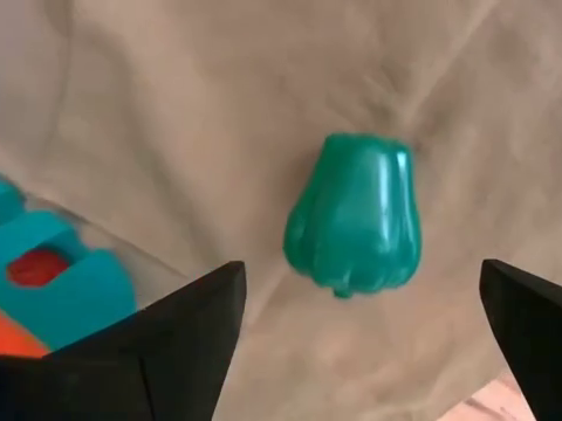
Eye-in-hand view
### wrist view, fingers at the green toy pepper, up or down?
up

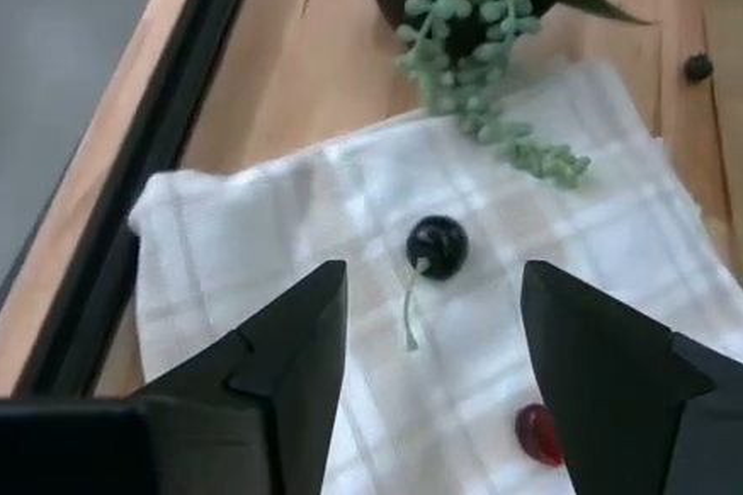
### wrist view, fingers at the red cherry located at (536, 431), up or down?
down

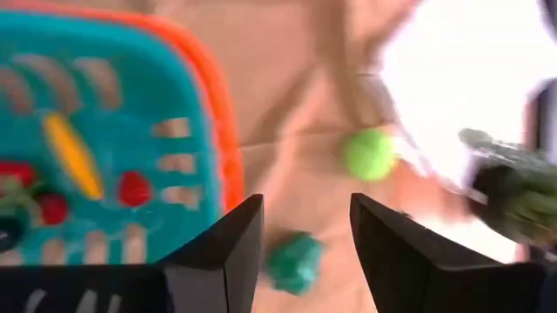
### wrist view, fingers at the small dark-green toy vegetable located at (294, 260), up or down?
down

